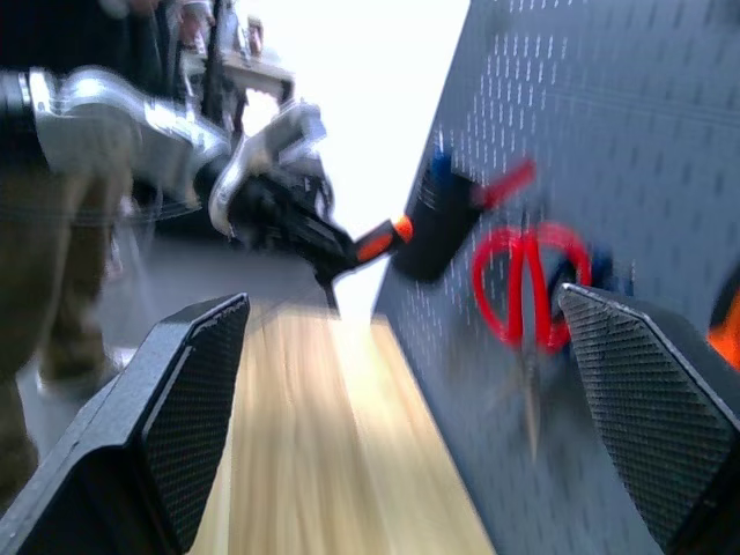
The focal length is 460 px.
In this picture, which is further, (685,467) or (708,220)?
(708,220)

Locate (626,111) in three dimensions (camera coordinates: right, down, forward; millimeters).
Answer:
(197, -125, 347)

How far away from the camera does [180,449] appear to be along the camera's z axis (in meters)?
0.07

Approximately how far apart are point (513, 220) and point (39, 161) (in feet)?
1.37

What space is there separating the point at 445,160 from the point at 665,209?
182 millimetres

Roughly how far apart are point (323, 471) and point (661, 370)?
0.42 m

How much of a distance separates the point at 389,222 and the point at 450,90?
395 millimetres

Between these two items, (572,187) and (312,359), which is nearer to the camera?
(572,187)

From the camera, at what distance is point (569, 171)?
0.40m

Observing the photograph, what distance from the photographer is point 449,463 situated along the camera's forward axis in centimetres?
50.8

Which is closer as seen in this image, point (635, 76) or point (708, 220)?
point (708, 220)

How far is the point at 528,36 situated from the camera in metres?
0.48

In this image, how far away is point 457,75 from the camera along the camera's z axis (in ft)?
2.10

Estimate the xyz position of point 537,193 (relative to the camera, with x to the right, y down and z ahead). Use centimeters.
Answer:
(16.3, -7.8, 43.8)

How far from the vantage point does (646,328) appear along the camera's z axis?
7.6 cm

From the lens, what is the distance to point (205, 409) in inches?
3.02

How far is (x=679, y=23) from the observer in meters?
0.31

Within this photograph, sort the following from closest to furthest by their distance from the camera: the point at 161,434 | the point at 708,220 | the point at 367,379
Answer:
the point at 161,434, the point at 708,220, the point at 367,379

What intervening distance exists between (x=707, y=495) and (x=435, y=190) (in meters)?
0.38

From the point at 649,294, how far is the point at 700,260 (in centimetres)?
4.0

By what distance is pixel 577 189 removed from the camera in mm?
387

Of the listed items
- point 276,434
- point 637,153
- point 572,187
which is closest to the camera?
point 637,153

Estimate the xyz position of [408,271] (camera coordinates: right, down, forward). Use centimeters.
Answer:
(4.4, -0.5, 48.1)
